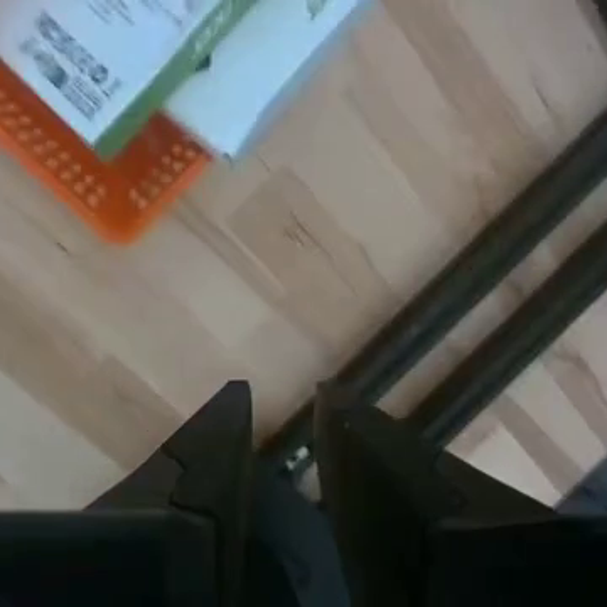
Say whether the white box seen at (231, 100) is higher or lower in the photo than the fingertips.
In the photo, the white box seen at (231, 100) appears higher than the fingertips.
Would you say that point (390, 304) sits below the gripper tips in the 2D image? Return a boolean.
False.
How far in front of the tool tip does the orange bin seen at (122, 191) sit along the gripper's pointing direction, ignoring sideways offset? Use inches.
About 4.8 inches along the axis.
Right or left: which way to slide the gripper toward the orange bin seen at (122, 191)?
Hmm, left.
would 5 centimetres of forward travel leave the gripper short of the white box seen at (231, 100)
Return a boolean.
True
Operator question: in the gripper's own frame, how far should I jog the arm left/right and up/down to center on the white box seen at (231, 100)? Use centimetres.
The alignment correction needed for the white box seen at (231, 100) in the tool frame is 1.1 centimetres left and 5.6 centimetres up.
